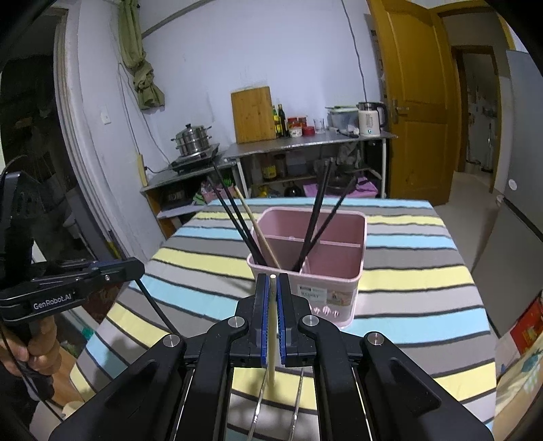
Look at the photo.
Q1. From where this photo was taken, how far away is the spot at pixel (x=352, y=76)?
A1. 1291 mm

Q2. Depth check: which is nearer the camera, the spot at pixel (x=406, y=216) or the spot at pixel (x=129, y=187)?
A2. The spot at pixel (x=406, y=216)

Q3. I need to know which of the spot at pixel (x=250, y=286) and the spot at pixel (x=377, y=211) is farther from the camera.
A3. The spot at pixel (x=377, y=211)

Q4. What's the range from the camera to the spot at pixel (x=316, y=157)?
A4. 1612 mm

